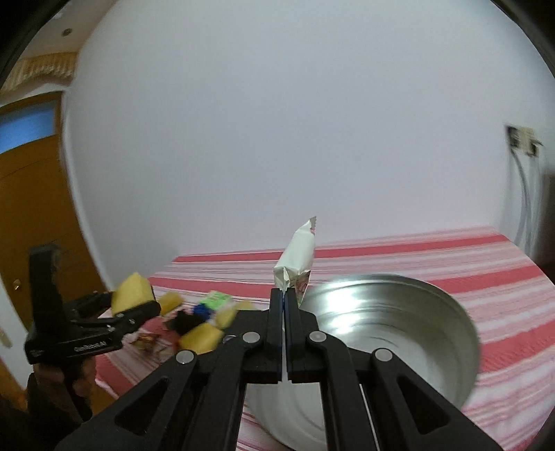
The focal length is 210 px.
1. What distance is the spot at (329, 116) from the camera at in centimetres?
45.6
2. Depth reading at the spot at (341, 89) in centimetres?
41.8
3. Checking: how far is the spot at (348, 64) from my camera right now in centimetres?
38.3
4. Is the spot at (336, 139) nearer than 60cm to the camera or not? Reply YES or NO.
YES
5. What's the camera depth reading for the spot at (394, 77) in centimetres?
36.2
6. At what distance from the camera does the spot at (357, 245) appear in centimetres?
51.8
